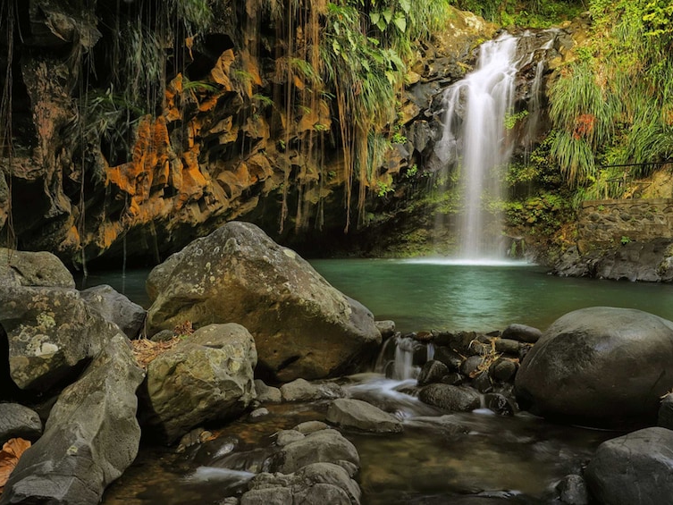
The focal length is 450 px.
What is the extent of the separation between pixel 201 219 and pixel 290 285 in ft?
18.5

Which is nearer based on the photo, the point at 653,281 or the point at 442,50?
the point at 653,281

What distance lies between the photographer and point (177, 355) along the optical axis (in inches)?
118

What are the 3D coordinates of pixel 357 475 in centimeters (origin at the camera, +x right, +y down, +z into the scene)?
(12, 128, 258)

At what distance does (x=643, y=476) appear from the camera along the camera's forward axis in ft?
6.98

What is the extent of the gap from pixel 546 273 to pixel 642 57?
6059 millimetres

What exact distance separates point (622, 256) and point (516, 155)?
5393 mm

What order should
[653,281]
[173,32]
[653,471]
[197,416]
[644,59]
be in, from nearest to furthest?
1. [653,471]
2. [197,416]
3. [173,32]
4. [653,281]
5. [644,59]

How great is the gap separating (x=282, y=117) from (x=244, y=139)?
100 centimetres

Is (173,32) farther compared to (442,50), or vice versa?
(442,50)

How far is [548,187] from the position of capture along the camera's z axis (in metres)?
13.6

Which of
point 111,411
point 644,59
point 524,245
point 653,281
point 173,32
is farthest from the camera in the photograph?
point 524,245

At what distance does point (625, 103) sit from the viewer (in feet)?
38.4

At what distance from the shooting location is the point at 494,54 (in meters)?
14.6

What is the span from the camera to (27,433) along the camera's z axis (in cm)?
259

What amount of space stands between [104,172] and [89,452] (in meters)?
5.12

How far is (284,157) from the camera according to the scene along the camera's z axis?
411 inches

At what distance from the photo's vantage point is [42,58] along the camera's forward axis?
15.6 ft

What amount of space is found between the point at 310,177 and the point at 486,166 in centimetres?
624

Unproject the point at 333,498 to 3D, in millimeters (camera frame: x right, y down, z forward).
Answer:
(-12, 1153, 2126)

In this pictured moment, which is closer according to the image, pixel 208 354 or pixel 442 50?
pixel 208 354

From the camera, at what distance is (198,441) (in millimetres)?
2926

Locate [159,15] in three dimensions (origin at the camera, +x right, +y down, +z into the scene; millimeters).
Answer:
(-2294, -3074, 5931)
